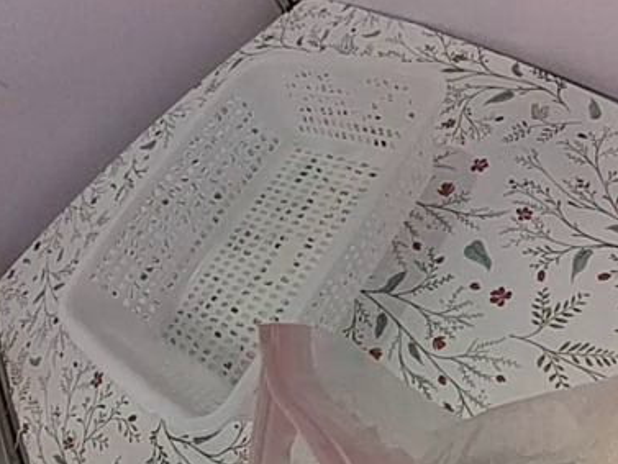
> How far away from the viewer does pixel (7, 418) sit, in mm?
607 mm
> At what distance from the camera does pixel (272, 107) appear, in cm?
61.6 cm
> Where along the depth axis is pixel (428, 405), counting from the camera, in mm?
388 mm
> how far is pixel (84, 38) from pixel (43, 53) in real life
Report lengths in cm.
6.6 cm
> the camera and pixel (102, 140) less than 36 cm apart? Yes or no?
no
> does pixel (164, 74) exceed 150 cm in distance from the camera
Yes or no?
no
